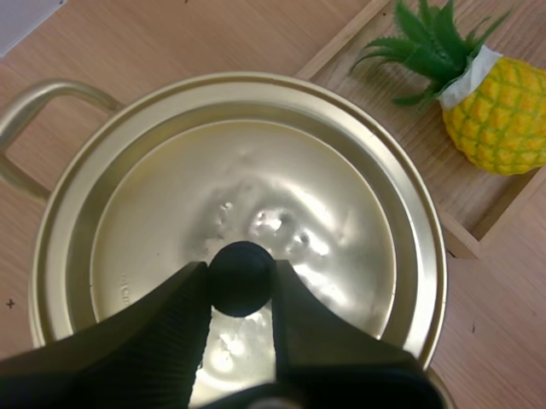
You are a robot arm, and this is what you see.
How far is the point at [241, 225] from me, looking through this camera?
Answer: 14.6 centimeters
How far is it from the point at [152, 300] over to the point at [241, 225]?
Answer: 6.1 centimeters
For the log: distance between the point at [310, 110] and the point at [4, 283]?
Answer: 20.5 centimeters
Estimate the camera's range to the point at [152, 300].
Answer: 9.0 centimeters
Work out how far the point at [502, 120] is from the camera's viewpoint.
Answer: 17.2 centimeters
distance camera the point at [4, 283]
Answer: 19.7 centimeters
Which is farther away in this picture, the point at [525, 152] or the point at [78, 146]?
Answer: The point at [78, 146]
Can you tell how far the point at [310, 110] is from the camera?
Answer: 14.1 centimeters
